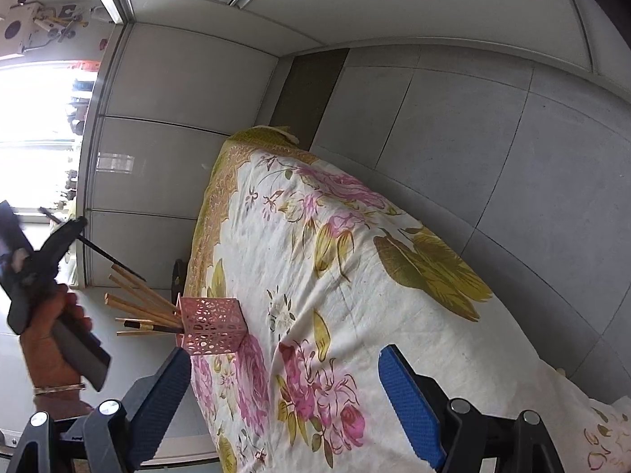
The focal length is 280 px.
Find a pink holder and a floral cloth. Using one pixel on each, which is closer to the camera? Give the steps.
Pink holder: at (214, 326), depth ~ 40.2 cm
Floral cloth: at (332, 275), depth ~ 25.4 cm
Comparison: 25.4 < 40.2
Answer: floral cloth
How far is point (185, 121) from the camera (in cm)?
92.3
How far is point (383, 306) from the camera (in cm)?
20.0
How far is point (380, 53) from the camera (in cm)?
56.1
